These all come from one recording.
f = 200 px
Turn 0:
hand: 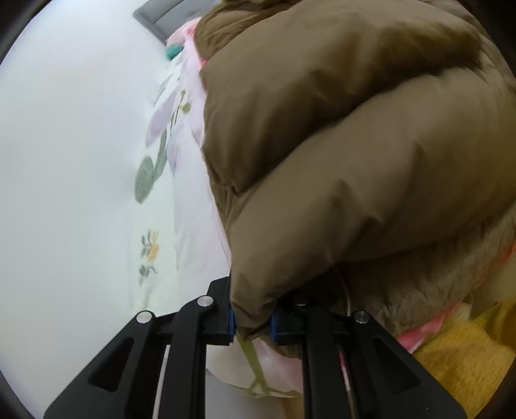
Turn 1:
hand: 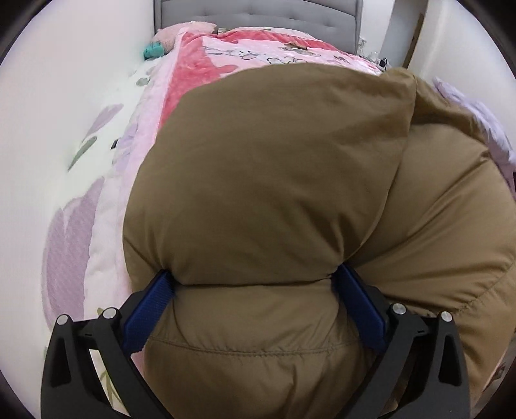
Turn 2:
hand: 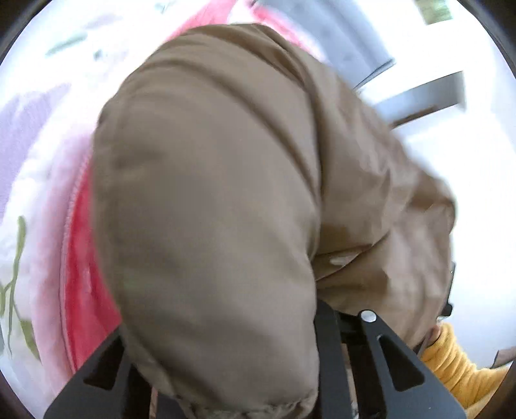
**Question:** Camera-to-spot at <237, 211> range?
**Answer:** 0.051 m

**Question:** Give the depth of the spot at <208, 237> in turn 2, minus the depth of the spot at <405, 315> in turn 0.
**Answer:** -0.029 m

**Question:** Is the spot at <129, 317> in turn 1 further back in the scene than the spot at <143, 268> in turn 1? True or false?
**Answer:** false

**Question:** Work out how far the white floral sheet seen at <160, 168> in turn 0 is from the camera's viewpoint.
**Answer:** 0.328 m

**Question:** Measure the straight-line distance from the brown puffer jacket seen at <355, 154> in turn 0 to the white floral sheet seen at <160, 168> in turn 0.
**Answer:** 0.349 m

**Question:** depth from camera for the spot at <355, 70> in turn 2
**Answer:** 1.180 m

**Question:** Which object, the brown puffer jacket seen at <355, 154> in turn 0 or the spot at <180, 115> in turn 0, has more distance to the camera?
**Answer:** the spot at <180, 115> in turn 0

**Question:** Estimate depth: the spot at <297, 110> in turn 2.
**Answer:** 0.074 m

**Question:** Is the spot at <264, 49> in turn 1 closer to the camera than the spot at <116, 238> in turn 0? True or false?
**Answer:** false

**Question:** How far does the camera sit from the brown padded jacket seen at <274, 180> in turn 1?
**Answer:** 0.084 m

